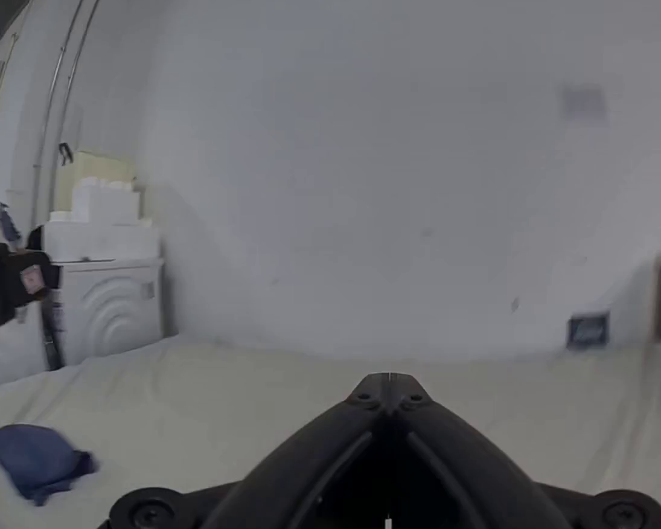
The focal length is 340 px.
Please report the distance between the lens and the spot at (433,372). roughly 1.01 m
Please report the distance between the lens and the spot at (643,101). roughly 0.91 m
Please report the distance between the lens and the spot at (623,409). roughly 0.54 m
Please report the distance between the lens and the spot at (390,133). roughly 1.30 m
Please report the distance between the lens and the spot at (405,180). roughly 1.29 m
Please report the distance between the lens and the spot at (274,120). roughly 1.47 m
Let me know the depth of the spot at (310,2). roughly 1.38 m
